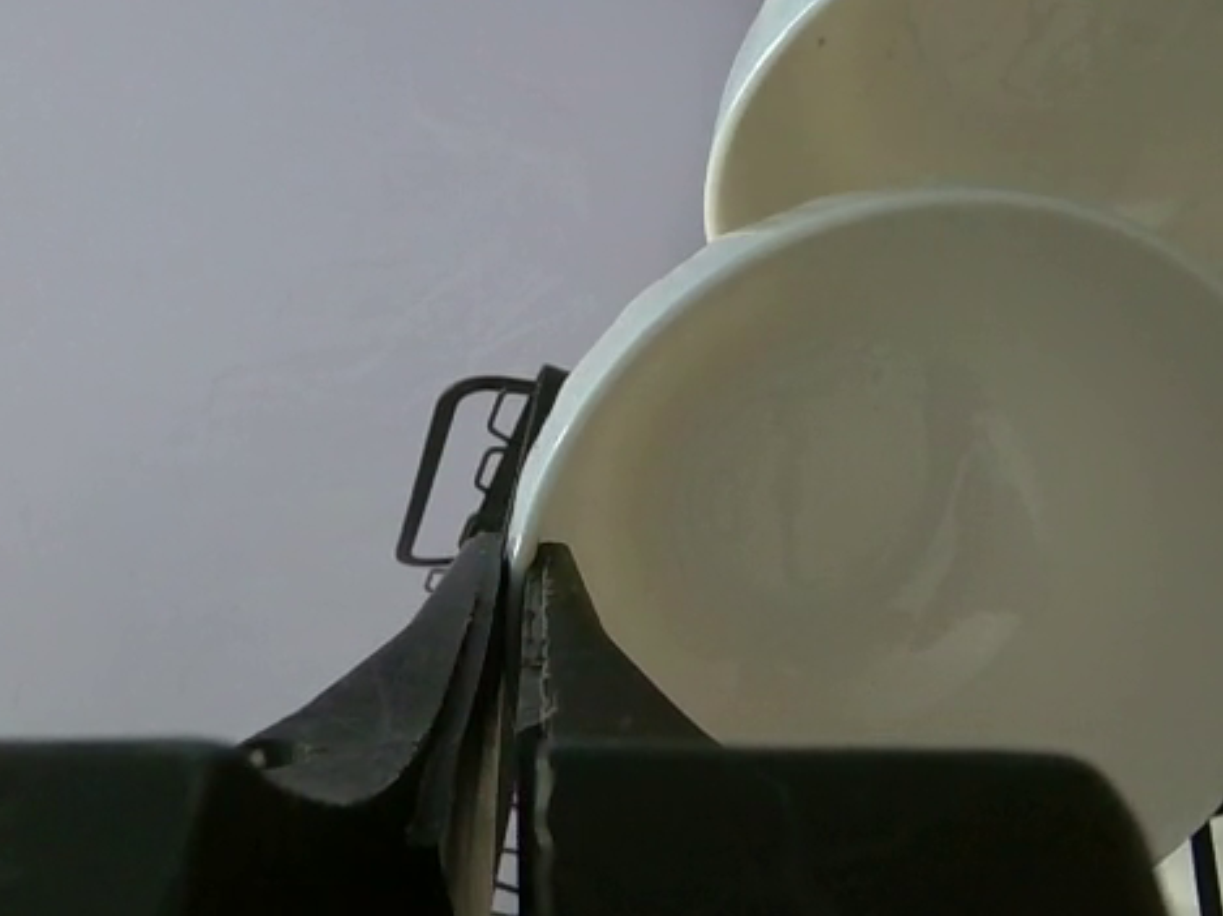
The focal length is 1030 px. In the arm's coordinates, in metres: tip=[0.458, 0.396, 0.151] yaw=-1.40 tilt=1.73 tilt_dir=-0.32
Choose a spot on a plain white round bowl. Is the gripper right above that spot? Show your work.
Plain white round bowl: pixel (921, 471)
Spot straight below the gripper: (948, 697)
Gap right in the image ≈ 0.031 m, ignoring height (the point only appears left of the landing spot because of the viewpoint)
Gap up in the image ≈ 0.008 m
Image right, in the arm's axes = (cos(yaw), sin(yaw)) = (cos(-1.40), sin(-1.40)) = (0.170, -0.985)
Image up, in the arm's axes = (-sin(yaw), cos(yaw)) = (0.985, 0.170)
Move = gap right · image right + gap up · image up = 0.031 · (0.170, -0.985) + 0.008 · (0.985, 0.170) = (0.013, -0.029) m
New position = tip + move = (0.458, 0.396) + (0.013, -0.029) = (0.471, 0.367) m
Distance to move = √(0.013² + (-0.029)²) = 0.032 m
Lined up (within 0.02 m)? 0.032 ≥ 0.02, so no
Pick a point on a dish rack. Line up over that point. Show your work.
Dish rack: pixel (517, 400)
Spot straight below the gripper: (948, 697)
Gap right in the image ≈ -0.040 m
Gap up in the image ≈ 0.195 m
Image right, in the arm's axes = (cos(yaw), sin(yaw)) = (cos(-1.40), sin(-1.40)) = (0.170, -0.985)
Image up, in the arm's axes = (-sin(yaw), cos(yaw)) = (0.985, 0.170)
Move = gap right · image right + gap up · image up = -0.040 · (0.170, -0.985) + 0.195 · (0.985, 0.170) = (0.185, 0.073) m
New position = tip + move = (0.458, 0.396) + (0.185, 0.073) = (0.643, 0.469) m
Distance to move = √(0.185² + 0.073²) = 0.199 m
Already lined up (within 0.02 m)? 0.199 ≥ 0.02, so no
